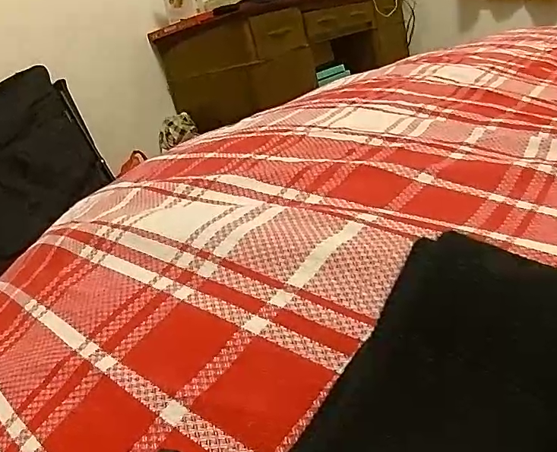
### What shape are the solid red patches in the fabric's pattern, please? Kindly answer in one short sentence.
The solid red patches are four-sided, like rectangles.

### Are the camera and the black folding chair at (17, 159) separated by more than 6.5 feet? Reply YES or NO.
NO

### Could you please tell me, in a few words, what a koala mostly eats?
Mostly eucalyptus leaves

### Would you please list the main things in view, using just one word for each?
Bedcover, cloth, chair, desk, wall

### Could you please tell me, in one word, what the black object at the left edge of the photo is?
Chair

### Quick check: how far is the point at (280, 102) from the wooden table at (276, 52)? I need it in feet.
0.6 feet

